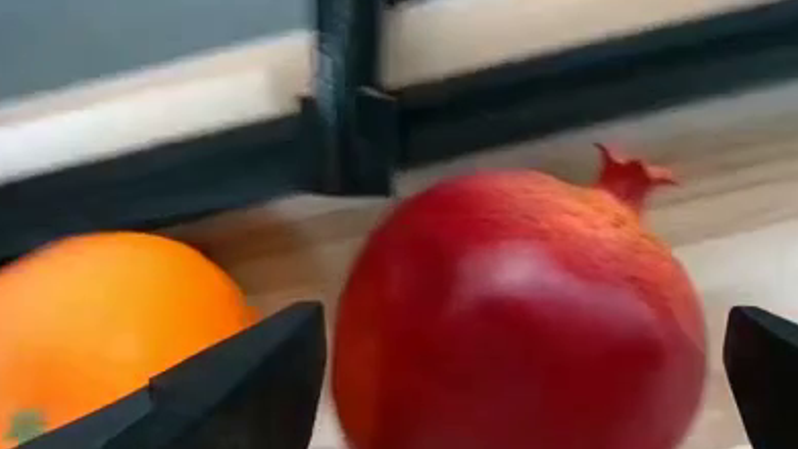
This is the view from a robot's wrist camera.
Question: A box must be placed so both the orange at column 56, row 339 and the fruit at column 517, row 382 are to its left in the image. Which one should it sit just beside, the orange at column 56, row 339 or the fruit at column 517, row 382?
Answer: the fruit

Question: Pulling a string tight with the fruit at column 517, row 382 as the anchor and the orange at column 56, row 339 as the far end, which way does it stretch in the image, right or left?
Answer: left

